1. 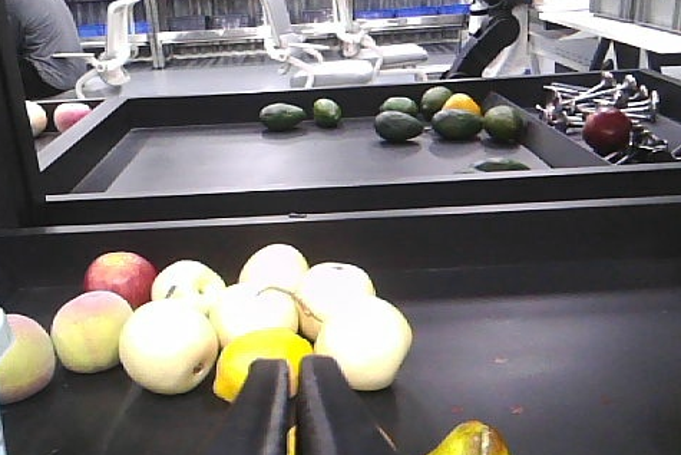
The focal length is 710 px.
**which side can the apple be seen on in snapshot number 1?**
Left

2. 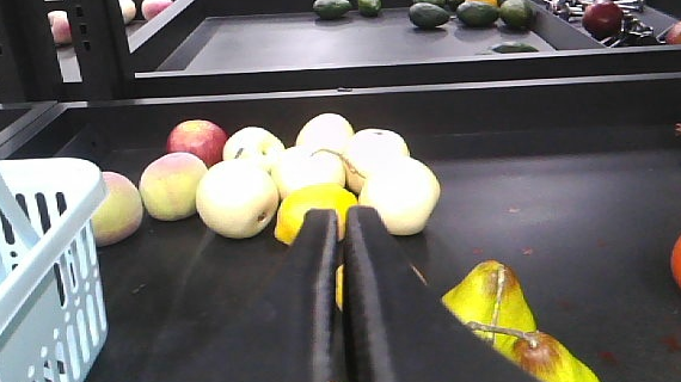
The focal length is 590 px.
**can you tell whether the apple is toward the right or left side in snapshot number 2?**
Left

